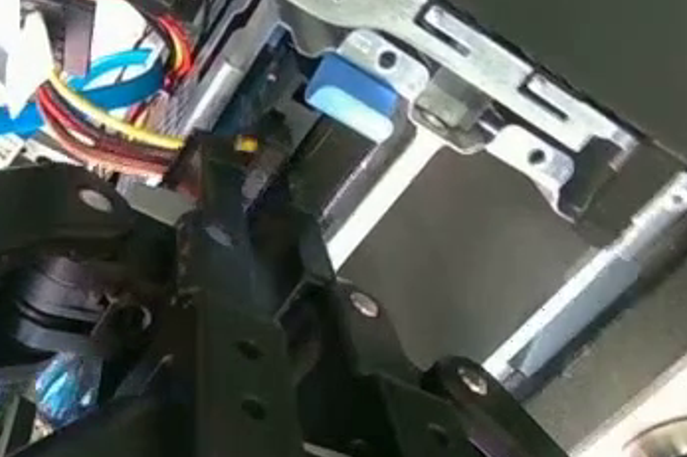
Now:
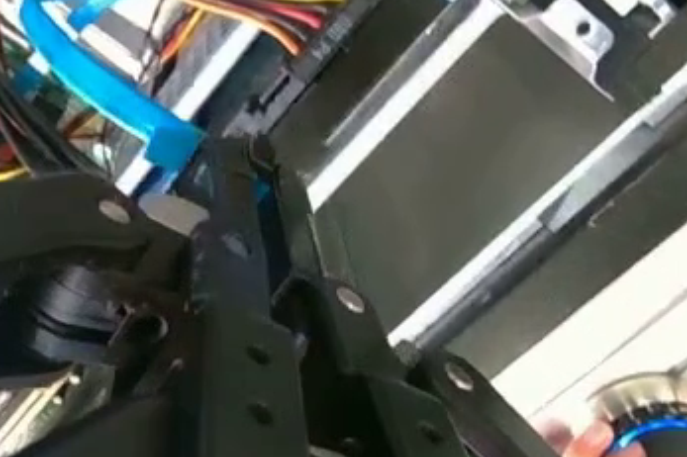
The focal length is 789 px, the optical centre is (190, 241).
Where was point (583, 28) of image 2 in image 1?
[536, 156]
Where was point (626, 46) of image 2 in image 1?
[588, 176]
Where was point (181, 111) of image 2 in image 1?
hidden
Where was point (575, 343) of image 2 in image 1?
hidden
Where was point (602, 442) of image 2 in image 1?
out of view
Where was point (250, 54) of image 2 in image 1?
hidden
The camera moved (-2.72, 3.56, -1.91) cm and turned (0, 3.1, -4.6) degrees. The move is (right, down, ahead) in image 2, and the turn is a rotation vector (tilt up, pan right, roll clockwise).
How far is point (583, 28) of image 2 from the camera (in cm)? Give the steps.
In image 1: (536, 156)
Lens distortion: small
With the camera's turn undone = (536, 156) rotated by (0, -3.1, 4.6) degrees = (492, 184)
Disparity in y = 184 - 28 = 156 px
Pixels from centre = 184 - 241 = -57 px
Depth = (focal length * move down - pixels from centre * move ahead) / disparity = (789 * 3.56 - (-57) * (-1.91)) / 156 = (2808.84 - 108.87) / 156 = 2699.97 / 156 = 17.3 cm
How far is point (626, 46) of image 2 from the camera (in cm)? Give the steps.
In image 1: (588, 176)
Lens distortion: small
With the camera's turn undone = (588, 176) rotated by (0, -3.1, 4.6) degrees = (540, 207)
Disparity in y = 207 - 46 = 161 px
Pixels from centre = 207 - 241 = -34 px
Depth = (focal length * move down - pixels from centre * move ahead) / disparity = (789 * 3.56 - (-34) * (-1.91)) / 161 = (2808.84 - 64.94) / 161 = 2743.9 / 161 = 17.0 cm
